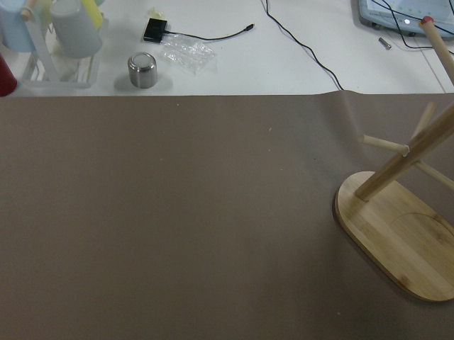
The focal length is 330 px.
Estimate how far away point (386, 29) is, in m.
0.908
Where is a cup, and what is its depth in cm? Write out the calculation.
Pixel: (76, 32)
Endpoints: (57, 35), (91, 20)
Size in pixels = sqrt((91 - 57)**2 + (35 - 20)**2) = 37 px
True size ~ 6.4 cm
Distance = focal length * true size / size in pixels = 330 * 6.4 / 37 = 57.1 cm
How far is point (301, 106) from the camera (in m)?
0.591
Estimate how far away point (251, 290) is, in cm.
42.7
